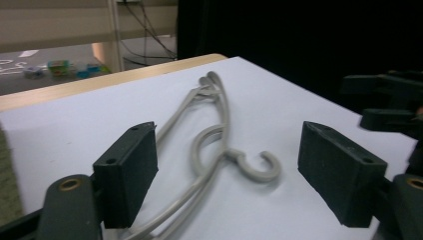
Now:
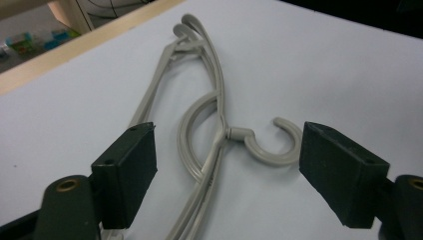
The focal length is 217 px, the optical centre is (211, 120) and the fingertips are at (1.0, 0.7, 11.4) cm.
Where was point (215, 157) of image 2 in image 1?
[215, 166]
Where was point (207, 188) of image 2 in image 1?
[205, 184]
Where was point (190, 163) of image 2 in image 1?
[196, 165]
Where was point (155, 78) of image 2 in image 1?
[180, 108]
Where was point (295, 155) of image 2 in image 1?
[276, 172]
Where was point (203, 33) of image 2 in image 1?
[220, 86]
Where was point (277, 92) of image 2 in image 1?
[268, 135]
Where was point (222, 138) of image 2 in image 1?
[222, 154]
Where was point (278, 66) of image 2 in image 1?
[273, 119]
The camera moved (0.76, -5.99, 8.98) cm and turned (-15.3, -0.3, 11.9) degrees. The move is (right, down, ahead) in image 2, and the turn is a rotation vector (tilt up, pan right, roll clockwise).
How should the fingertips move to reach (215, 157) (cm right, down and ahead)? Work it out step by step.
Match in image 1: (215, 166)
Lens distortion: small
Without the rotation = (215, 166) rotated by (15.3, 0.3, -11.9) degrees = (219, 106)
Parallax in y = 106 − 157 = -51 px
Pixels from centre = 106 − 120 = -14 px
Depth = (focal length × move down − pixels from centre × move ahead) ÷ parallax = (217 × (-5.99) − (-14) × 8.98) ÷ (-51) = (-1299.83 − (-125.72)) ÷ (-51) = -1174.11 ÷ (-51) = 23.0 cm
Right of the camera = (x − centre x) × depth ÷ focal length = (215 − 211) × 23.0 ÷ 217 = 0.4 cm
Down from the camera = (y − centre y) × depth ÷ focal length = (157 − 120) × 23.0 ÷ 217 = 3.9 cm
From the fingertips = (right, down, depth) − fingertips = (0.4, 3.9, 23.0) − (1.0, 0.7, 11.4) = (-0.6, 3.2, 11.6) cm
Between the fingers? no
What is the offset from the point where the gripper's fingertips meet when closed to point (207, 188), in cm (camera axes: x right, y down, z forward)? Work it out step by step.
Match in image 1: (205, 184)
Lens distortion: small
Without the rotation = (205, 184) rotated by (15.3, 0.3, -11.9) degrees = (213, 124)
Parallax in y = 124 − 188 = -64 px
Pixels from centre = 124 − 120 = 4 px
Depth = (focal length × move down − pixels from centre × move ahead) ÷ parallax = (217 × (-5.99) − 4 × 8.98) ÷ (-64) = (-1299.83 − 35.92) ÷ (-64) = -1335.75 ÷ (-64) = 20.9 cm
Right of the camera = (x − centre x) × depth ÷ focal length = (207 − 211) × 20.9 ÷ 217 = -0.4 cm
Down from the camera = (y − centre y) × depth ÷ focal length = (188 − 120) × 20.9 ÷ 217 = 6.5 cm
From the fingertips = (right, down, depth) − fingertips = (-0.4, 6.5, 20.9) − (1.0, 0.7, 11.4) = (-1.4, 5.8, 9.5) cm
Between the fingers? no
